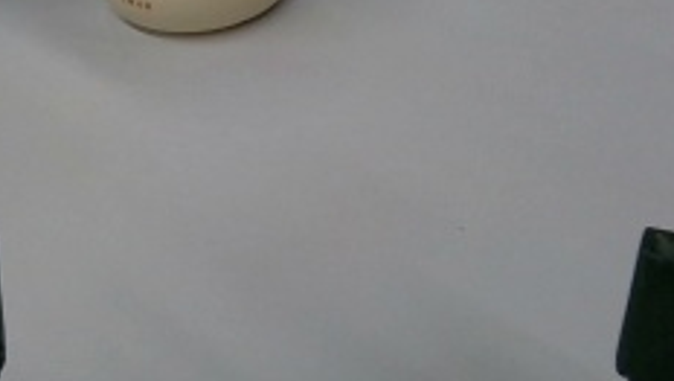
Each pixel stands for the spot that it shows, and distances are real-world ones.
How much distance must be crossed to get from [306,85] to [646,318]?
21.1 cm

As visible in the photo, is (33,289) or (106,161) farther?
(106,161)

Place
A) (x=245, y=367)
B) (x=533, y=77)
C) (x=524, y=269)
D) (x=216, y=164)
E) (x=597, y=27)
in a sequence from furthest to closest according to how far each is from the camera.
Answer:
(x=597, y=27) > (x=533, y=77) > (x=216, y=164) > (x=524, y=269) > (x=245, y=367)

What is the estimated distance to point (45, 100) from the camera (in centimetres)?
27.2

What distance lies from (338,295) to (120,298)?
71 millimetres

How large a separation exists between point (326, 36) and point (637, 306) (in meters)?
0.242

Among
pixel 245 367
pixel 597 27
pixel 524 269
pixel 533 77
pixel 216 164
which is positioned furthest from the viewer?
pixel 597 27

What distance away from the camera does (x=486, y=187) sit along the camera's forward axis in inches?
9.34

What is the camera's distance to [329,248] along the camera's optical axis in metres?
0.216

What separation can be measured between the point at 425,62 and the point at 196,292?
154 mm

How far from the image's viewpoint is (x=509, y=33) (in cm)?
31.0

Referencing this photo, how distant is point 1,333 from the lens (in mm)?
80

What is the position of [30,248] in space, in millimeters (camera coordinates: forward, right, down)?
(213, -109, 21)

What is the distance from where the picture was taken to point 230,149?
250mm

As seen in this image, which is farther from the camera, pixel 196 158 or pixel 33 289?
pixel 196 158

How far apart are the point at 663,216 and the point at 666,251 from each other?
159mm

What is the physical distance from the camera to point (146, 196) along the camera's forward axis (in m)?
0.232

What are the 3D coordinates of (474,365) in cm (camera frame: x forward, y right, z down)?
(18.6, 3.8, 5.0)

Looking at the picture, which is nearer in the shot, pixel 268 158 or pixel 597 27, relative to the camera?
pixel 268 158

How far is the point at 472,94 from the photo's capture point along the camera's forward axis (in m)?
0.276

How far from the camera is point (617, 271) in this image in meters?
0.211

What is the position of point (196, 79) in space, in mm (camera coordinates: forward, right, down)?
(283, -65, -50)

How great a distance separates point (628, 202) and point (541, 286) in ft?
0.169
